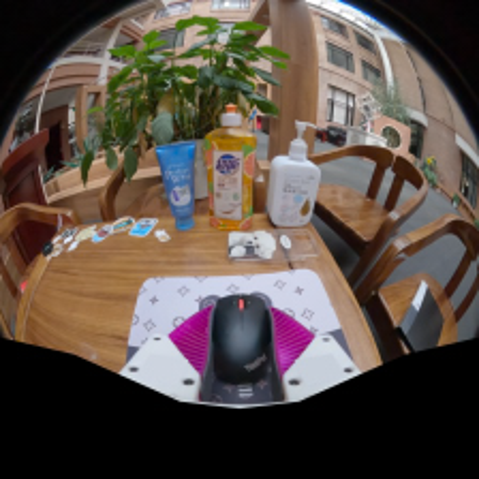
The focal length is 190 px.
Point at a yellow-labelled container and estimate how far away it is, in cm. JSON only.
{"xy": [227, 150], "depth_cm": 25.9}
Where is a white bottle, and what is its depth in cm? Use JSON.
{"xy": [294, 187], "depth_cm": 30.4}
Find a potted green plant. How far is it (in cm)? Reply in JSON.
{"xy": [157, 99], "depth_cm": 50.4}
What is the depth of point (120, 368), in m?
0.137
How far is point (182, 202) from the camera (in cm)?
31.4
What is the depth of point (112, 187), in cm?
62.7
